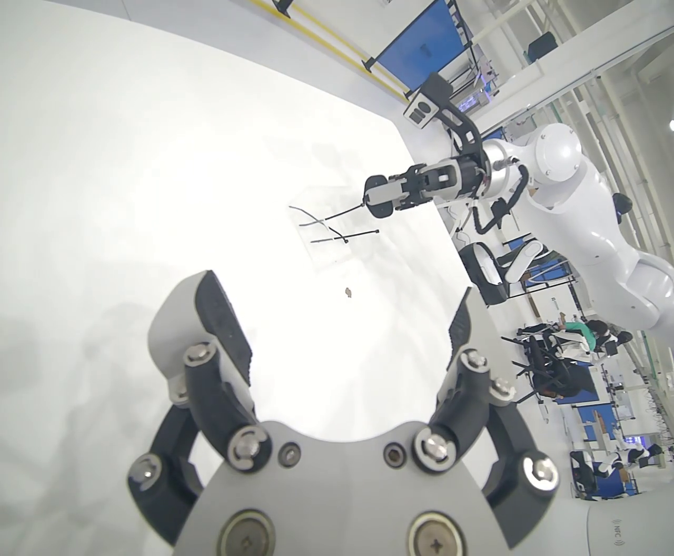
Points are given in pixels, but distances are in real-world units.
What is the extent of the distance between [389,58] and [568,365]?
404.7 cm

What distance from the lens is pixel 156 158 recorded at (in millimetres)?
207

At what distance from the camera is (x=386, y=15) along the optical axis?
2264 mm

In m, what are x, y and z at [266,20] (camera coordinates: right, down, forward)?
(-0.536, -1.789, 1.633)

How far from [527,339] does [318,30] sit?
4214mm

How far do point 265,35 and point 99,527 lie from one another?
2307 millimetres

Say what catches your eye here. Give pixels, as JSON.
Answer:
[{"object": "zip tie", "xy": [345, 211]}]

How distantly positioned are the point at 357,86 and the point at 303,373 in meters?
2.963

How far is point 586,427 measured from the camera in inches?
181.84

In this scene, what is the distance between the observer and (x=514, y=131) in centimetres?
474.7

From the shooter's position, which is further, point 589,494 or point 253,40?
point 589,494

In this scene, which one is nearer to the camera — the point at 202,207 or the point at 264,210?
the point at 202,207

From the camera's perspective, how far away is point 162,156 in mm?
212

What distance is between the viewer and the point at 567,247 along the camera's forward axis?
0.350 m

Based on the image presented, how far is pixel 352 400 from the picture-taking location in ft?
0.907

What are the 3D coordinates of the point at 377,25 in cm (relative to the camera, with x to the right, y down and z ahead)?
(33.5, -249.8, 233.7)

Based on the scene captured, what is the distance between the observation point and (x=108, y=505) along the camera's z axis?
0.411 ft

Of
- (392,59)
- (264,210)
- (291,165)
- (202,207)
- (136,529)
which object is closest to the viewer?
(136,529)
